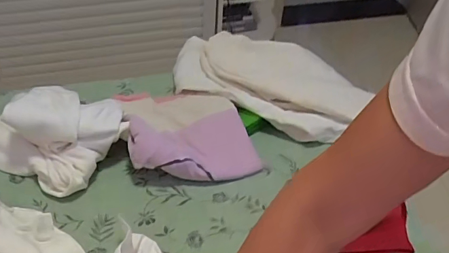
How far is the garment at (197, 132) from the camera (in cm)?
97.2
